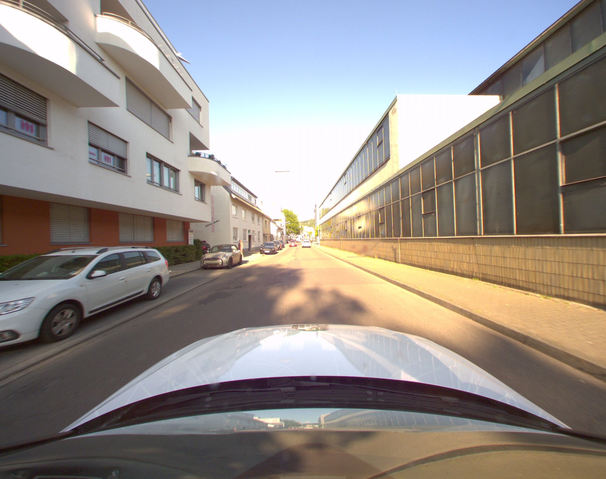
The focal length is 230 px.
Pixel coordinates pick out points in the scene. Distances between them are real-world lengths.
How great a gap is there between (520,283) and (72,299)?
9.40 meters

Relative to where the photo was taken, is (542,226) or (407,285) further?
(407,285)

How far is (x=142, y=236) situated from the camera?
13.2m

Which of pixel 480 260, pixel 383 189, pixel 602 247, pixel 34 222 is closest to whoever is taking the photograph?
pixel 602 247

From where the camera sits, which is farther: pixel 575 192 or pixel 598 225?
pixel 575 192

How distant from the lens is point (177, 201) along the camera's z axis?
46.1 feet

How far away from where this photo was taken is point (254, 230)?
34.3 m

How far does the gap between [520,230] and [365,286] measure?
4175mm

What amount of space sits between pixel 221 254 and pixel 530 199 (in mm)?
13217

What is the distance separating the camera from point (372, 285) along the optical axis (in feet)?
24.5

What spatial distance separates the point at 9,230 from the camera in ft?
23.6

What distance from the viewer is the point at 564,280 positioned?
14.8ft

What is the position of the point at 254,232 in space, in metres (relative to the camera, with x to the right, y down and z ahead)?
(-8.16, -0.81, 34.83)

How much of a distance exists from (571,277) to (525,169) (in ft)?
8.28

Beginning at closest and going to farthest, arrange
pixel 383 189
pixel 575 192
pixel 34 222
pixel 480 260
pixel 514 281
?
pixel 575 192 < pixel 514 281 < pixel 480 260 < pixel 34 222 < pixel 383 189

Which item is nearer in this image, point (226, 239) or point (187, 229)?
point (187, 229)

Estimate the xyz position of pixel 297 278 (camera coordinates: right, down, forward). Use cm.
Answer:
(-39, 159, 899)

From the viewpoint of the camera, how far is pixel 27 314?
11.2ft

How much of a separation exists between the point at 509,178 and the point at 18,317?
10.1m

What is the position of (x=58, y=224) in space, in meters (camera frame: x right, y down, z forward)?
(-9.58, -0.53, 8.73)

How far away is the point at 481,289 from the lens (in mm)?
5771

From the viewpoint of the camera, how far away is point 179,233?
1700 cm

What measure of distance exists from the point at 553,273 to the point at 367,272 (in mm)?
6428
